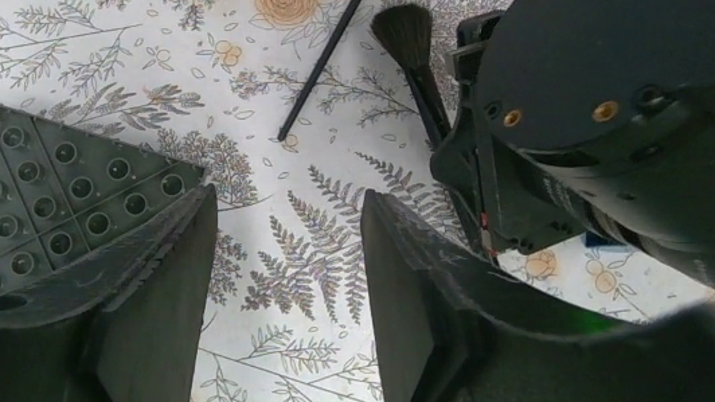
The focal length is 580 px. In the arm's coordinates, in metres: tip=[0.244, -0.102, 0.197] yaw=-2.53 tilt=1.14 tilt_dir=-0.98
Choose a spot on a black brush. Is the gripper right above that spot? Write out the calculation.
Black brush: at (402, 24)
Spot straight below the gripper: (273, 253)
Error right in the picture ~ 0.077 m
Error up in the picture ~ 0.136 m
Picture right, in the arm's axes = (cos(yaw), sin(yaw)) = (cos(-2.53), sin(-2.53)) = (-0.819, -0.574)
Picture up, in the arm's axes = (-sin(yaw), cos(yaw)) = (0.574, -0.819)
Move = error right * picture right + error up * picture up = 0.077 * (-0.819, -0.574) + 0.136 * (0.574, -0.819) = (0.015, -0.156) m
New position = tip + move = (0.244, -0.102) + (0.015, -0.156) = (0.259, -0.258) m
Distance to move = sqrt(0.015**2 + (-0.156)**2) = 0.157 m
Lined up (within 0.02 m)? 0.157 >= 0.02, so no
